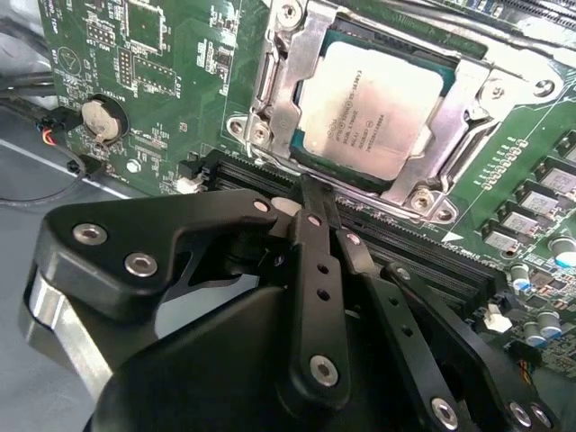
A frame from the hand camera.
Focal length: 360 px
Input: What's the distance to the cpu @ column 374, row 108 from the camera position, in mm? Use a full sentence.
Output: From where the picture was taken, the cpu @ column 374, row 108 is about 122 mm away.
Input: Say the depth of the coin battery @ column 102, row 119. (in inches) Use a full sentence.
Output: Seen from the camera, the coin battery @ column 102, row 119 lies at a depth of 6.7 in.
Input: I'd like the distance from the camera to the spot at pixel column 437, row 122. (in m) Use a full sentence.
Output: Looking through the camera, the spot at pixel column 437, row 122 is about 0.119 m away.
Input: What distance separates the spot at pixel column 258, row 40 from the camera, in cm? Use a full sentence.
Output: The depth of the spot at pixel column 258, row 40 is 12.9 cm.
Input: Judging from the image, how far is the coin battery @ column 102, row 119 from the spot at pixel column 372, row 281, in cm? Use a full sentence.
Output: The distance from the coin battery @ column 102, row 119 to the spot at pixel column 372, row 281 is 14.6 cm.
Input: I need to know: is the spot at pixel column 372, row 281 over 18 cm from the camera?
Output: no
